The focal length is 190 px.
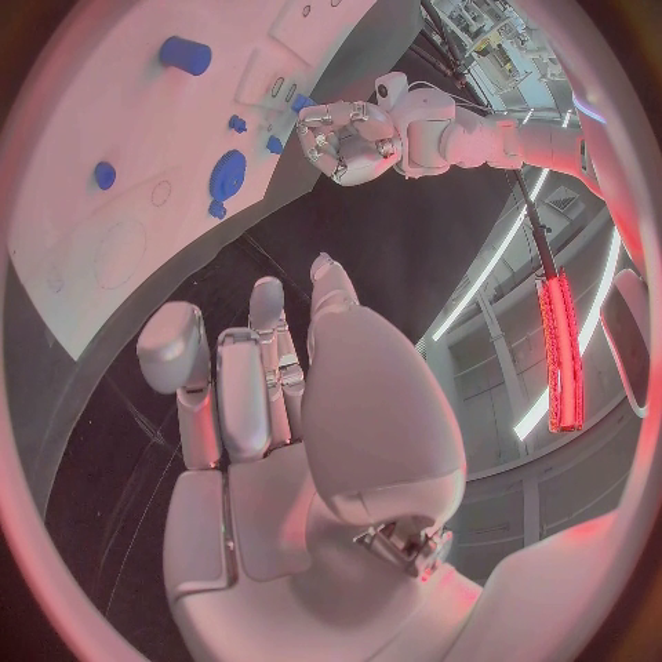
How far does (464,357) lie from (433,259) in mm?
2077

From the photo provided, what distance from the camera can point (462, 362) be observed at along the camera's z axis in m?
2.385

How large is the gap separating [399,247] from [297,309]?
2.186 ft

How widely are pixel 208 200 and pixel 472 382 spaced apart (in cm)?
324.3

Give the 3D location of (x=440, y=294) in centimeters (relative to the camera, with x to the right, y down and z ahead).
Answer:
(81.5, -20.4, 115.5)

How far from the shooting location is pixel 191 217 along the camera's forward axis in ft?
0.609

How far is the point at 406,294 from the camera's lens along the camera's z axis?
1.148m

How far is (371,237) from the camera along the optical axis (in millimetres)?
980

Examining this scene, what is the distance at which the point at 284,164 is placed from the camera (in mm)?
339

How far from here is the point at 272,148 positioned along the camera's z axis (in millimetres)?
231

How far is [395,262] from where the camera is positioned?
41.45 inches

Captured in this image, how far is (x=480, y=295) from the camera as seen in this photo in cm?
221.9

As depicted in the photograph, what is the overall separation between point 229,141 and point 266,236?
0.733 metres

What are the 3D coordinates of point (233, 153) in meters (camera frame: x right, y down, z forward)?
(-0.114, -0.177, 0.175)

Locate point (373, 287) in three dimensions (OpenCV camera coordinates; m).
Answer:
(0.298, -0.214, 1.118)

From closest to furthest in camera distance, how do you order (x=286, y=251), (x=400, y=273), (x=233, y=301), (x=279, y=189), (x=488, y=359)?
(x=279, y=189)
(x=233, y=301)
(x=286, y=251)
(x=400, y=273)
(x=488, y=359)

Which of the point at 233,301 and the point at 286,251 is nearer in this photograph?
the point at 233,301

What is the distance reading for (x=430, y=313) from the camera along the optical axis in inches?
48.10

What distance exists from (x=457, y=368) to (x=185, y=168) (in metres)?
3.230

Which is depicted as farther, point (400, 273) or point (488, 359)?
point (488, 359)

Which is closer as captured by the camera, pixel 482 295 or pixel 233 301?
pixel 233 301

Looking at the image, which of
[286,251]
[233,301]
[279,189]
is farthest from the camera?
[286,251]

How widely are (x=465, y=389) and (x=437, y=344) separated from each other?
82.7cm
